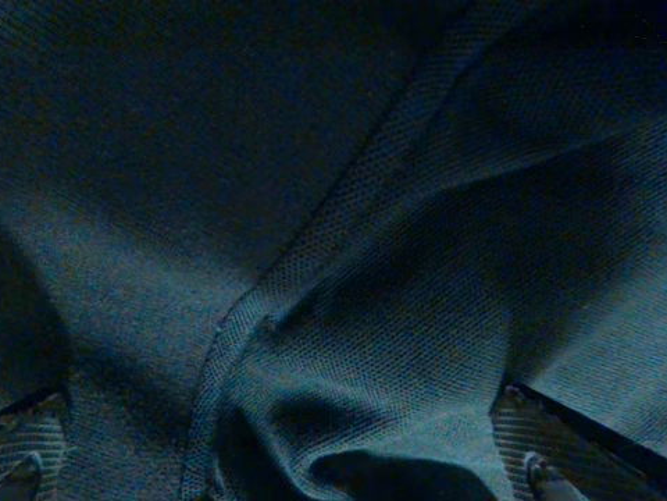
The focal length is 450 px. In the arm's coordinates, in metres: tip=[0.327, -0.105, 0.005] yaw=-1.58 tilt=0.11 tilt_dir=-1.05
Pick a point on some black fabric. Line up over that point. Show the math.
Black fabric: pixel (296, 215)
Spot straight below the gripper: (277, 399)
Gap right in the picture ≈ 0.004 m
Gap up in the picture ≈ 0.041 m
Picture right, in the arm's axes = (cos(yaw), sin(yaw)) = (cos(-1.58), sin(-1.58)) = (-0.009, -1.000)
Picture up, in the arm's axes = (-sin(yaw), cos(yaw)) = (1.000, -0.009)
Move = gap right × picture right + gap up × picture up = 0.004 × (-0.009, -1.000) + 0.041 × (1.000, -0.009) = (0.041, -0.004) m
Goal = tip + move = (0.327, -0.105) + (0.041, -0.004) = (0.368, -0.109) m
Distance to move = √(0.041² + (-0.004)²) = 0.041 m
Lined up before moving (within 0.02 m)? 0.041 ≥ 0.02, so no
